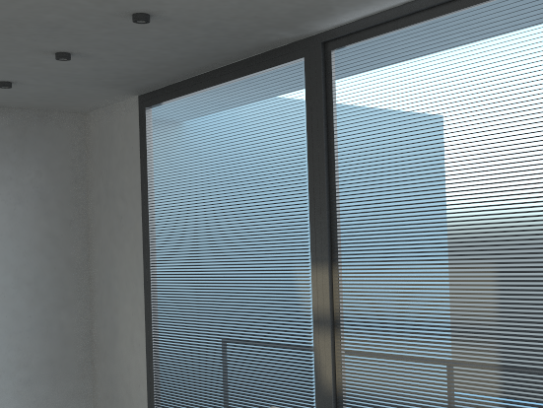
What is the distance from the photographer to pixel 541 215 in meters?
3.36

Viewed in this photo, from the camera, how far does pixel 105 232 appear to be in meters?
6.63

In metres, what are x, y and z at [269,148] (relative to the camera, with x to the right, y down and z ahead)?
(-0.01, -0.31, 4.93)

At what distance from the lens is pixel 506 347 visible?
11.5 feet

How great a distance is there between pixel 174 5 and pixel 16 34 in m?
0.97

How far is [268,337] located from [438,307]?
1.34 m

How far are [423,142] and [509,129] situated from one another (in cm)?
51

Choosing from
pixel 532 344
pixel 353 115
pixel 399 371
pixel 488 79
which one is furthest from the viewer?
pixel 353 115

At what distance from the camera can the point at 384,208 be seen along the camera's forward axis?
4153mm

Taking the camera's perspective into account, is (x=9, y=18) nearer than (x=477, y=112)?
No

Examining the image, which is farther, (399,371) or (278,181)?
(278,181)

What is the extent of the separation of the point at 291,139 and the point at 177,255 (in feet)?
4.69

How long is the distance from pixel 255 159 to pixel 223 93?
538 mm

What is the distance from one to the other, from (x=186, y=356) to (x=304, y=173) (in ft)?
5.52

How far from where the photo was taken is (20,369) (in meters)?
6.53

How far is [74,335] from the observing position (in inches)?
267

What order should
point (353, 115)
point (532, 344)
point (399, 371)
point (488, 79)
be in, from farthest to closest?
point (353, 115) → point (399, 371) → point (488, 79) → point (532, 344)

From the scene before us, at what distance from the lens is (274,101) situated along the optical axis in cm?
489

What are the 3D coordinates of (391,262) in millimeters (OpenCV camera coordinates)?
(570, 278, 4107)

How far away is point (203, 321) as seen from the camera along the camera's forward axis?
5.47 m

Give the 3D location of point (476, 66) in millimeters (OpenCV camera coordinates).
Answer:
(873, -588, 3687)

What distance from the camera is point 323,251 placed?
449cm

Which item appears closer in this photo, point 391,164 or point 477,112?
point 477,112
